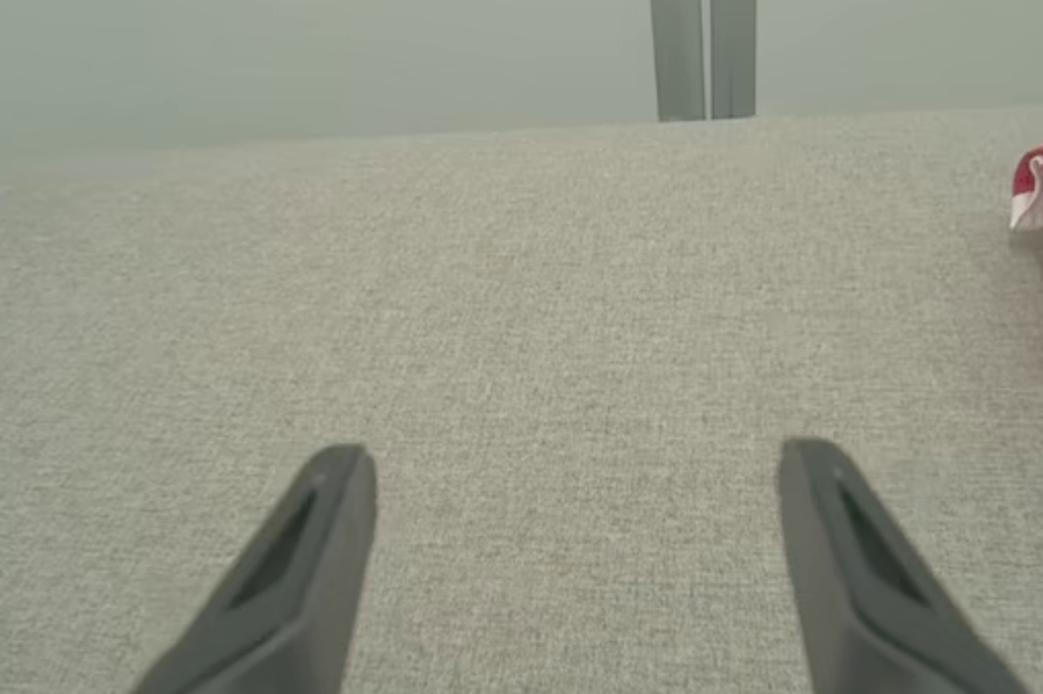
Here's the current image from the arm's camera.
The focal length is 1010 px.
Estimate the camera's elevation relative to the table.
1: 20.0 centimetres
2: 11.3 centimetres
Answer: 1
